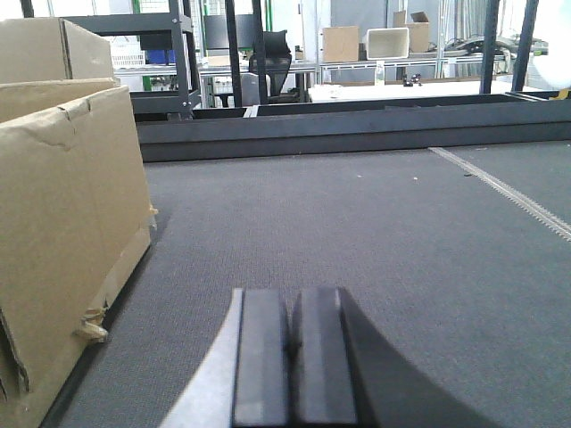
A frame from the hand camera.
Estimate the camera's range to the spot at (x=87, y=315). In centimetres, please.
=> Estimated at 35 centimetres.
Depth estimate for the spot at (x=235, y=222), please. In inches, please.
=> Maybe 23 inches.
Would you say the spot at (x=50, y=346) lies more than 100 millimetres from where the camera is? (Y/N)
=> Y
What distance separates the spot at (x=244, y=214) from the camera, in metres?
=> Approximately 0.62 metres.
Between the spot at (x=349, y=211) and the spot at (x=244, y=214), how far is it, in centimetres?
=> Looks like 15 centimetres.
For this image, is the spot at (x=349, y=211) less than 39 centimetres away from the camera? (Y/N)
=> N
